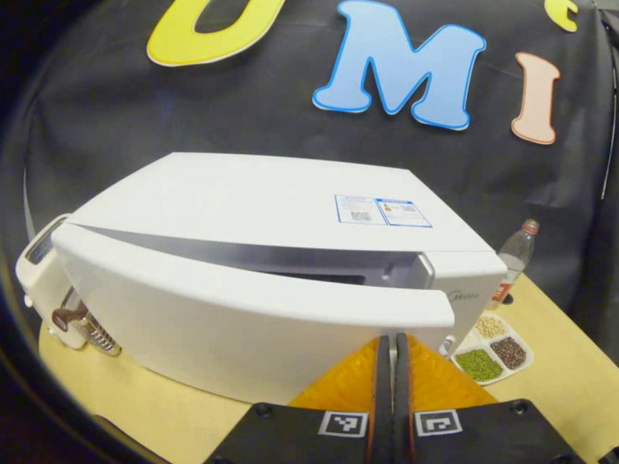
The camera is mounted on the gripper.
The camera sees the white microwave oven at (272, 206) at a depth of 24.7 cm.
The z-distance from the camera to the pale wooden counter at (571, 381) is 22.5 cm.
Measured from the camera, the surface at (437, 210) sits behind the surface at (314, 298) by 12.8 cm.
Between the pale wooden counter at (571, 381) and the surface at (304, 346), the distance is 52.1 cm.
